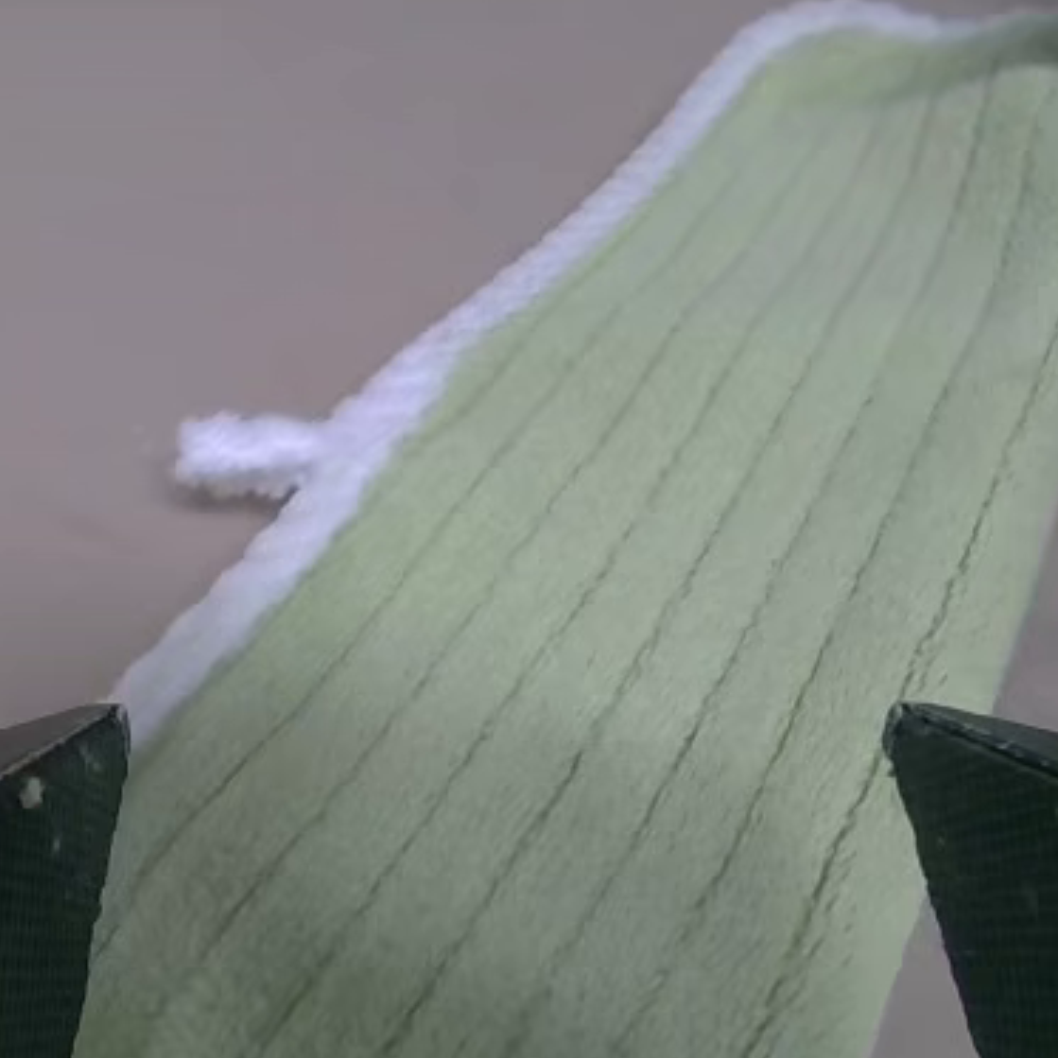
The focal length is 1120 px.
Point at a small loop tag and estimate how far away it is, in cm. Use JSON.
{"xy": [239, 455], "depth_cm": 19.6}
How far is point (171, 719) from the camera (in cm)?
15.8
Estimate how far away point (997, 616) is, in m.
0.179
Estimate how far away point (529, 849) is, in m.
0.146
